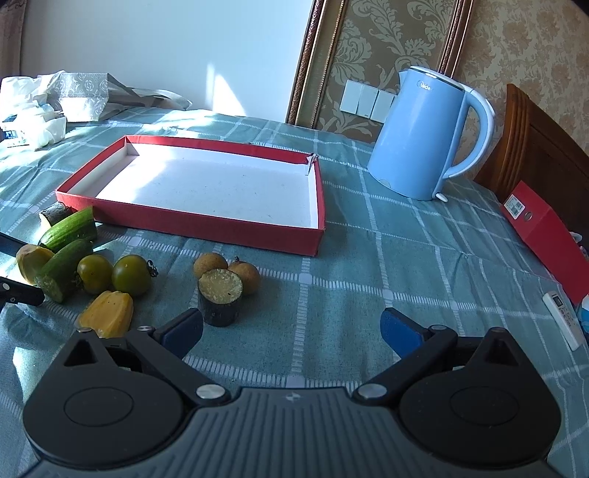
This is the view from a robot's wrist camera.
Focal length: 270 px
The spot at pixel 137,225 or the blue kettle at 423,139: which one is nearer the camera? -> The spot at pixel 137,225.
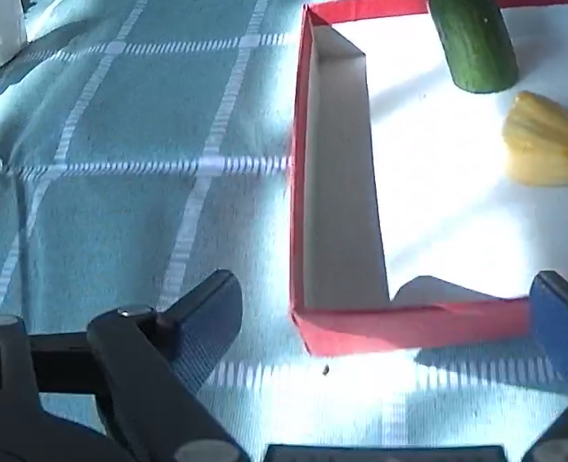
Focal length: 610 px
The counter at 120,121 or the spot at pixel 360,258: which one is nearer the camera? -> The spot at pixel 360,258.
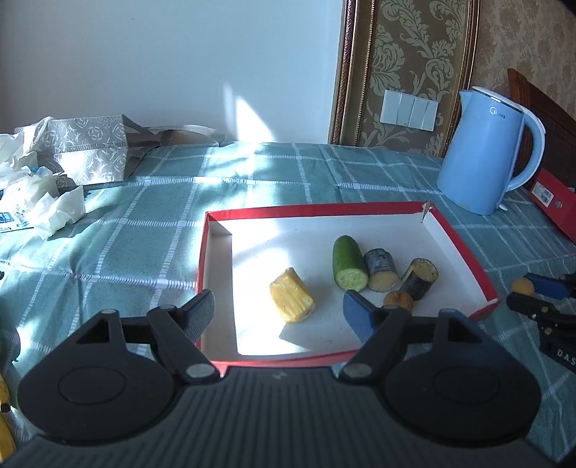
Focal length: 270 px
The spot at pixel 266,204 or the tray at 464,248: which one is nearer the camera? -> The tray at 464,248.
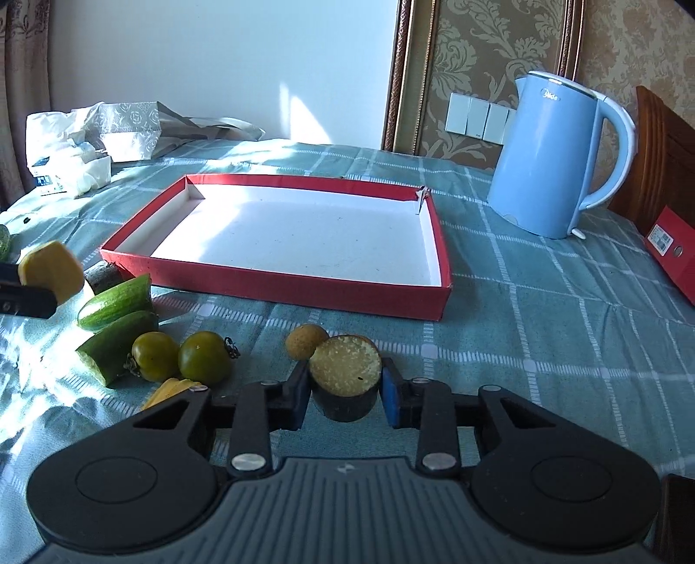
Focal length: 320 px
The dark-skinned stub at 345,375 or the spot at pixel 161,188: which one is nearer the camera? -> The dark-skinned stub at 345,375.
